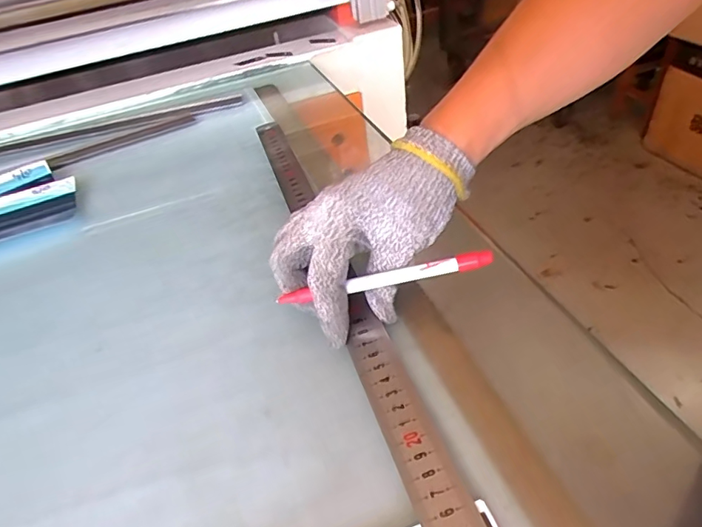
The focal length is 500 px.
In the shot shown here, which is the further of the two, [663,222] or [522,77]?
[663,222]

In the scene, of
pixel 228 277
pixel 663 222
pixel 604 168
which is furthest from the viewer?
pixel 604 168

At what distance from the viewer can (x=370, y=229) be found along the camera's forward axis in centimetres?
30.6

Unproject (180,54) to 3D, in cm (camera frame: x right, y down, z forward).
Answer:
(-25.2, -30.9, 74.0)

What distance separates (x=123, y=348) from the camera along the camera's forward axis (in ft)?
1.144

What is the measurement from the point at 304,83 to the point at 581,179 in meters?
1.263

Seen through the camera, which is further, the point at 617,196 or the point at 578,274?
the point at 617,196

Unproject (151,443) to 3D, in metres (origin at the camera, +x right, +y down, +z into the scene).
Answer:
(-0.117, 0.106, 0.294)

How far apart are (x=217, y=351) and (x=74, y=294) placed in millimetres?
141

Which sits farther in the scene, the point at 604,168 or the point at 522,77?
the point at 604,168

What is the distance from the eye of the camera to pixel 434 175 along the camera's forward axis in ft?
1.011

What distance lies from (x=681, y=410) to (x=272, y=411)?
3.856ft

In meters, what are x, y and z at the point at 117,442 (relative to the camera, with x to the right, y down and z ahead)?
(-0.138, 0.106, 0.296)

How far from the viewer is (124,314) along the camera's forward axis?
0.374 metres

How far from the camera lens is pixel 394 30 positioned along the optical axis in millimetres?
812

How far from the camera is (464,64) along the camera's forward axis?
8.854ft

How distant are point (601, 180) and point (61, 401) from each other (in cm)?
181.4

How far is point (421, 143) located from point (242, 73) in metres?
0.519

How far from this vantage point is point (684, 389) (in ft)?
3.769

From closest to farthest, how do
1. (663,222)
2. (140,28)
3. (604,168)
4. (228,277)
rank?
(228,277), (140,28), (663,222), (604,168)

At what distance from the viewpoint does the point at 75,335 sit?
36.0cm

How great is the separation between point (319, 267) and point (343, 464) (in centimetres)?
11.0

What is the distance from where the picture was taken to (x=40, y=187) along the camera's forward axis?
506 mm
